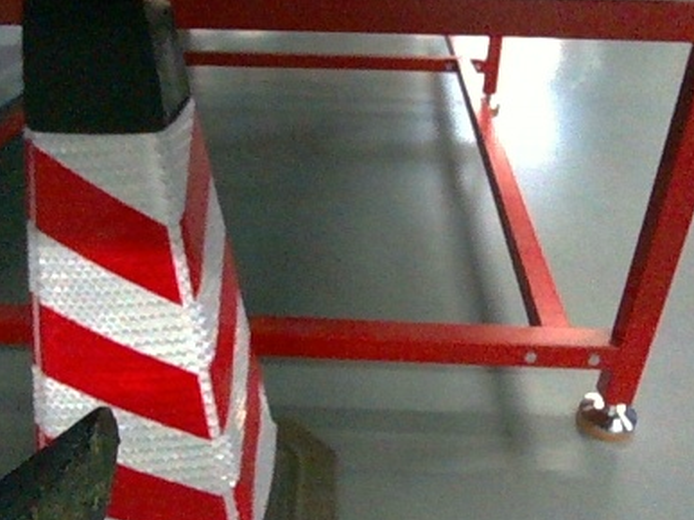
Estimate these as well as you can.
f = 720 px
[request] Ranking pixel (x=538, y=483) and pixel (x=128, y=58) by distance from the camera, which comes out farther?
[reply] pixel (x=538, y=483)
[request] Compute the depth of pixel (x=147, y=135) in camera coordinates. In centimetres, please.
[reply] 51.1
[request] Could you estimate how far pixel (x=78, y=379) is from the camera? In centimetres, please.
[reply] 58.2
